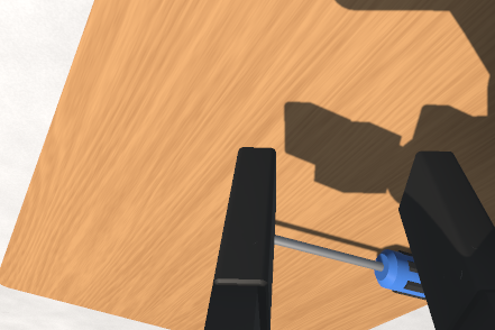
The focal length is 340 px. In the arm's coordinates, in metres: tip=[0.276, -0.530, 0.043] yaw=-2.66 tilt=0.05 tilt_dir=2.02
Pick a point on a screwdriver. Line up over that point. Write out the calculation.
Screwdriver: at (385, 267)
Spot straight below the gripper: (331, 114)
Offset right in the picture ≈ 0.036 m
Offset up in the picture ≈ -0.090 m
Picture right, in the arm's axes = (cos(yaw), sin(yaw)) = (cos(-2.66), sin(-2.66)) = (-0.886, -0.463)
Picture up, in the arm's axes = (-sin(yaw), cos(yaw)) = (0.463, -0.886)
Move = offset right × picture right + offset up × picture up = 0.036 × (-0.886, -0.463) + (-0.090) × (0.463, -0.886) = (-0.074, 0.063) m
Target = tip + move = (0.276, -0.530) + (-0.074, 0.063) = (0.202, -0.467) m
Distance to move = √((-0.074)² + 0.063²) = 0.097 m
Lined up already (within 0.02 m)? 0.097 ≥ 0.02, so no
